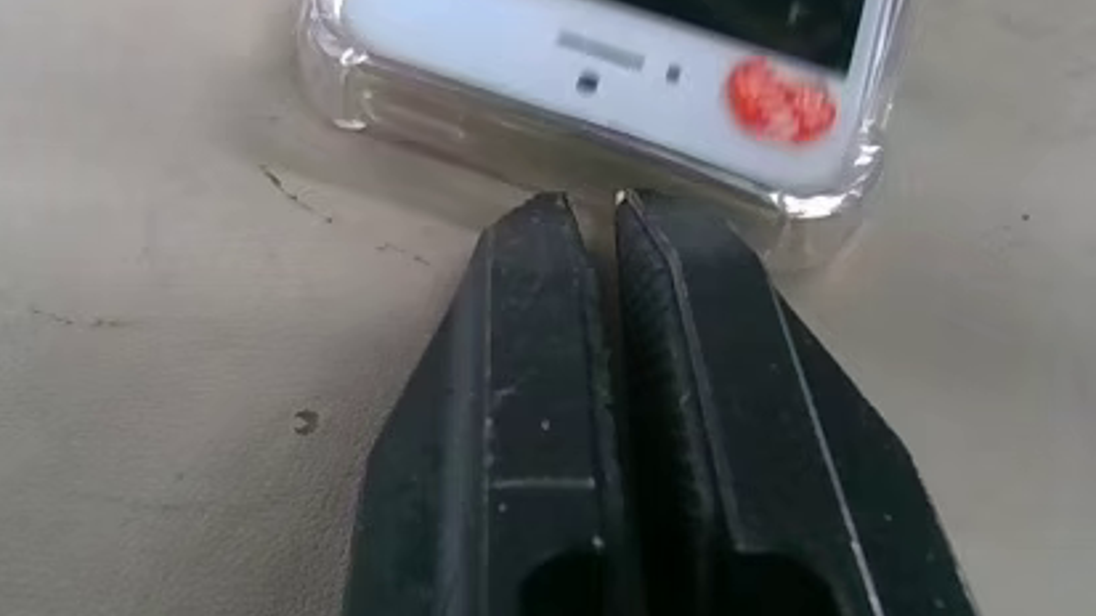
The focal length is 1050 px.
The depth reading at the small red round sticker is 4 in.
